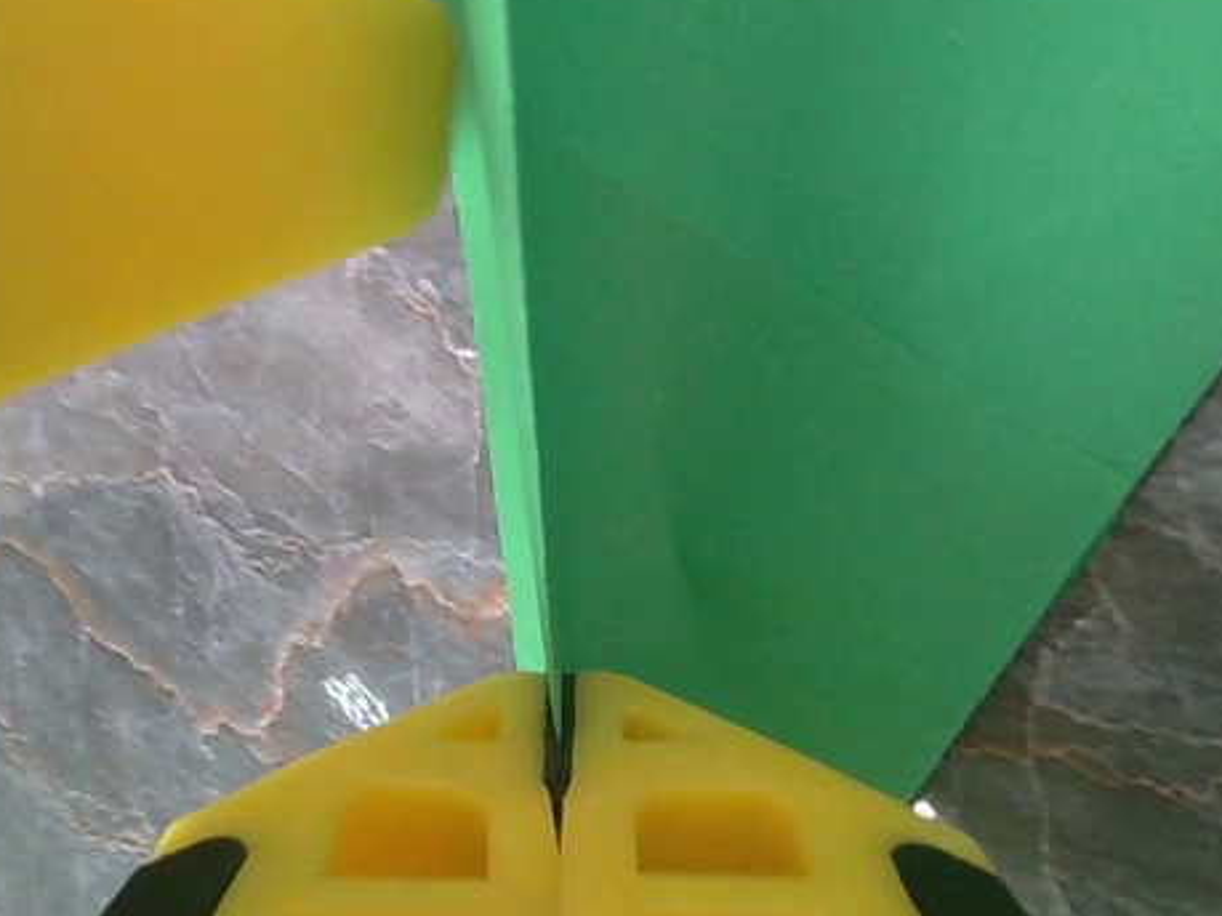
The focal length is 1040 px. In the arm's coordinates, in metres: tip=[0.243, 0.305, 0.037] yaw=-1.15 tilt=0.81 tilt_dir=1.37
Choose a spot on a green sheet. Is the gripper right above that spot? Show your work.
Green sheet: at (941, 57)
Spot straight below the gripper: (676, 678)
Gap right in the image ~ 0.027 m
Gap up in the image ~ 0.059 m
Image right, in the arm's axes = (cos(yaw), sin(yaw)) = (cos(-1.15), sin(-1.15)) = (0.408, -0.913)
Image up, in the arm's axes = (-sin(yaw), cos(yaw)) = (0.913, 0.408)
Move = gap right * image right + gap up * image up = 0.027 * (0.408, -0.913) + 0.059 * (0.913, 0.408) = (0.065, -0.001) m
New position = tip + move = (0.243, 0.305) + (0.065, -0.001) = (0.308, 0.304) m
Length of the move = sqrt(0.065**2 + (-0.001)**2) = 0.065 m
Lined up (within 0.02 m)? 0.065 >= 0.02, so no
